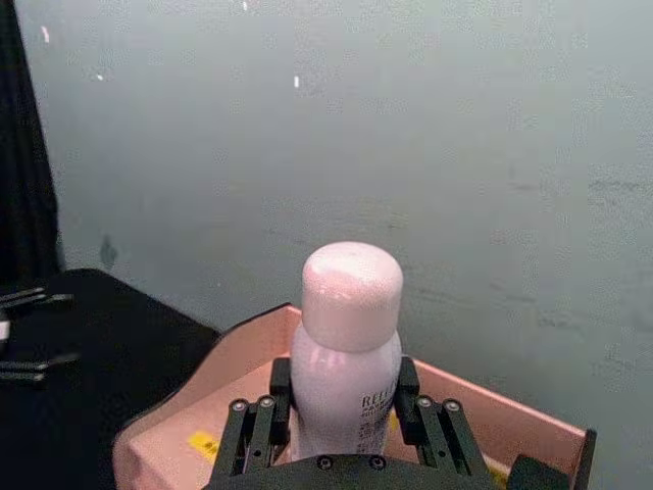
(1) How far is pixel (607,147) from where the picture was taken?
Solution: about 29.0 cm
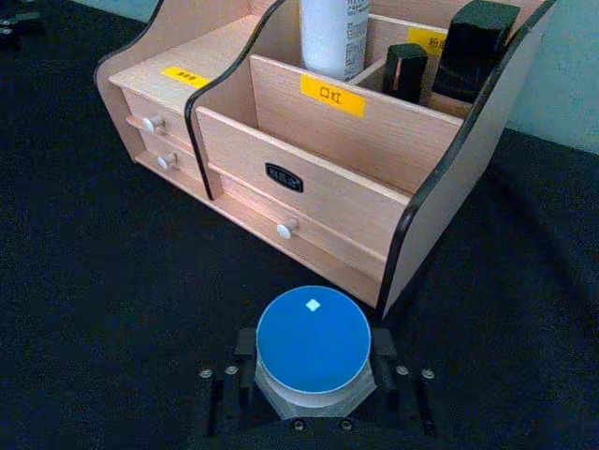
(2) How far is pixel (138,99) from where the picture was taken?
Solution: about 29.7 cm
